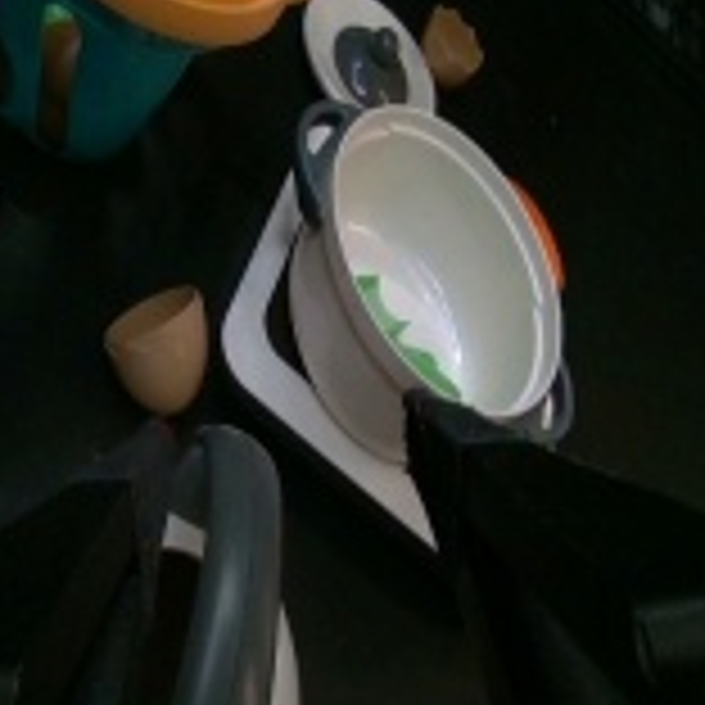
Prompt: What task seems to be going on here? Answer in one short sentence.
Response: The gripper seems to be reaching for or handling the rim of a toy cooking pot.

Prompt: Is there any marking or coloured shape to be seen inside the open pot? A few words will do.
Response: Jagged green shape

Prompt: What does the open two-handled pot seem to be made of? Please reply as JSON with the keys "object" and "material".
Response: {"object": "two-handled pot", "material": "plastic"}

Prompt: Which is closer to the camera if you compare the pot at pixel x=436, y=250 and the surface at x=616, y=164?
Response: pot at pixel x=436, y=250

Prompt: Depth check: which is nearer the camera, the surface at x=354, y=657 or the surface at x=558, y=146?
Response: surface at x=354, y=657

